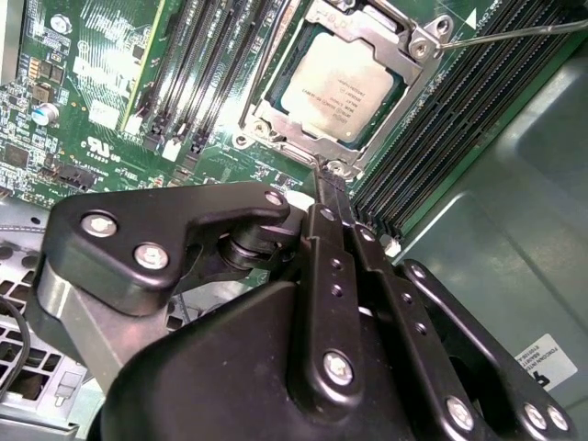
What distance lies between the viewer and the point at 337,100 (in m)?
0.17

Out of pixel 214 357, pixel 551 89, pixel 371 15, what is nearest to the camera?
pixel 214 357

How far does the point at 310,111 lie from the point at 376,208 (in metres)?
0.07

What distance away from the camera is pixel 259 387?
0.06 meters

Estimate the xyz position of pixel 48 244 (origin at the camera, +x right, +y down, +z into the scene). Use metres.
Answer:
(-0.048, 0.005, 0.070)

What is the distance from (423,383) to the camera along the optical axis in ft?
0.23

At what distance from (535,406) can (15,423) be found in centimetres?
24.2

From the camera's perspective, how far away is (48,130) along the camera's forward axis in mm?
186

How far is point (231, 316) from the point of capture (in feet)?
0.24

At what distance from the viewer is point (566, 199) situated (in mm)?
151

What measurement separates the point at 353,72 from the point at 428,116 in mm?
48

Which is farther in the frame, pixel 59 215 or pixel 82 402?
pixel 82 402

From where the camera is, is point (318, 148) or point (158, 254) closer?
point (158, 254)

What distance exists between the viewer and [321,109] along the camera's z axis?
0.18 m

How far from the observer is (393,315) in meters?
0.09

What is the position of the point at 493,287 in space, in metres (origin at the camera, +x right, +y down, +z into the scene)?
(0.091, 0.031, 0.163)

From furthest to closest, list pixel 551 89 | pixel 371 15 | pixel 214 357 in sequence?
1. pixel 551 89
2. pixel 371 15
3. pixel 214 357

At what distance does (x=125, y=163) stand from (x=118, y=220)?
0.454ft

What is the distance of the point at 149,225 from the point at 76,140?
0.14 metres

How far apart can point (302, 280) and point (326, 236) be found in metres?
0.02

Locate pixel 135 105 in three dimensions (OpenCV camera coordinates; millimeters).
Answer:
(-67, -48, 154)

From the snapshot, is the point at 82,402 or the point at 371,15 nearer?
the point at 371,15

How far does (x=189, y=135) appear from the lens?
18.1 cm
